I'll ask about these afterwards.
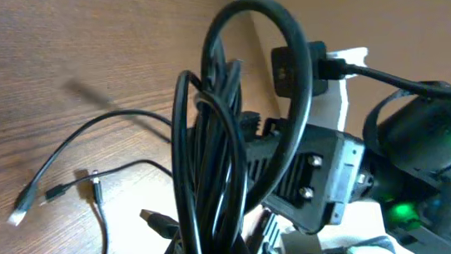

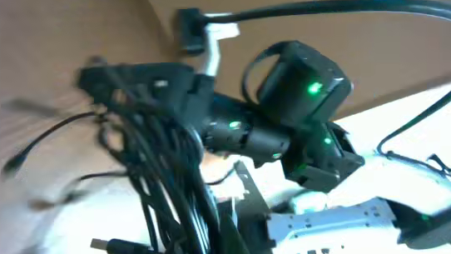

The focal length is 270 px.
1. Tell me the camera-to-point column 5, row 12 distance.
34.6 cm
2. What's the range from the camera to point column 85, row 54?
46.4 cm
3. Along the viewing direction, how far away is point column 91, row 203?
35.6 cm
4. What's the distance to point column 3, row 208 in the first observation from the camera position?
20.7 cm
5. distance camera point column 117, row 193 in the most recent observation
40.9 cm
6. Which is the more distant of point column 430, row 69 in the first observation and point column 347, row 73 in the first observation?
Point column 430, row 69 in the first observation
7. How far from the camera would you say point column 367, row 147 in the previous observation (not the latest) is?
23.5 cm
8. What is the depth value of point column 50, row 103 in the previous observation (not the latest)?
25.9 cm
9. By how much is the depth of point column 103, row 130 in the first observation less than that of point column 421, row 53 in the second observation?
48.9 cm
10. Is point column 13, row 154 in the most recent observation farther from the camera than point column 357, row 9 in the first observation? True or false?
False
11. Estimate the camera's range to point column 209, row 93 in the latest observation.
22.7 cm
